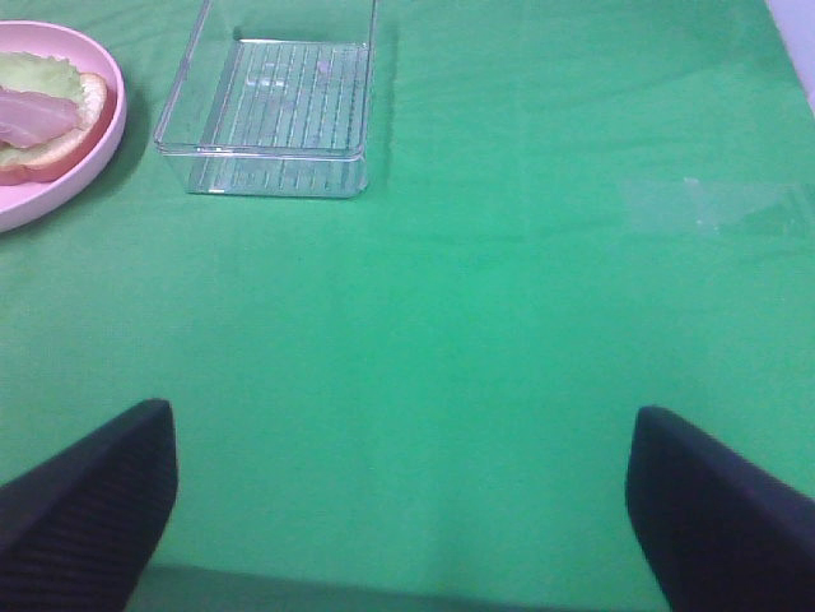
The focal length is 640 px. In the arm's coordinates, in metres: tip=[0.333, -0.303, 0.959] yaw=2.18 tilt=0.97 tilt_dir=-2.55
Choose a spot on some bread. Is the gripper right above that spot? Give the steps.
Bread: pixel (43, 162)
Spot straight below the gripper: (384, 610)
Error right in the image: about -0.226 m
Error up in the image: about 0.260 m
Image right, in the arm's axes = (cos(yaw), sin(yaw)) = (cos(2.18), sin(2.18)) = (-0.572, 0.820)
Image up, in the arm's axes = (-sin(yaw), cos(yaw)) = (-0.820, -0.572)
Move = error right * image right + error up * image up = -0.226 * (-0.572, 0.820) + 0.260 * (-0.820, -0.572) = (-0.084, -0.334) m
Goal = tip + move = (0.333, -0.303) + (-0.084, -0.334) = (0.249, -0.637) m
Length of the move = sqrt((-0.084)^2 + (-0.334)^2) = 0.344 m
Lined up (within 0.02 m)? 0.344 >= 0.02, so no
